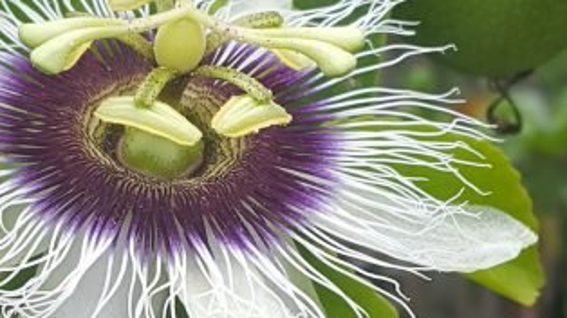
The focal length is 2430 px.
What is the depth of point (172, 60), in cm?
30.6
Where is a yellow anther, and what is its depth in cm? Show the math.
Pixel: (148, 120)
Opposite edges: (96, 107), (201, 134)
Span in pixels = sqrt((201 - 96)^2 + (134 - 107)^2) = 108 px
Physical span ≈ 1.3 cm
Distance from the camera = focal length * physical span / span in pixels = 2430 * 1.3 / 108 = 29.2 cm
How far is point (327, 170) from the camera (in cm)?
32.4
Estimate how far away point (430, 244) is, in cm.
30.3
